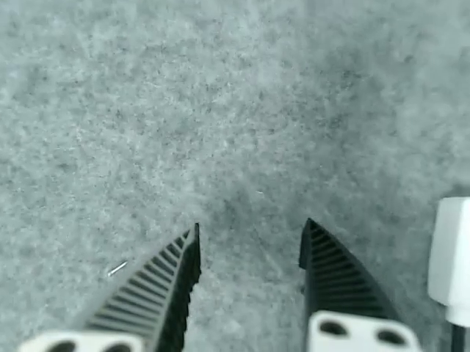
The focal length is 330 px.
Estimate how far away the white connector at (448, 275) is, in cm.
15.3
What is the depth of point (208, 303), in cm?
15.5
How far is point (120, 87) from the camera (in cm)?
15.9
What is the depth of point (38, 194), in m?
0.153
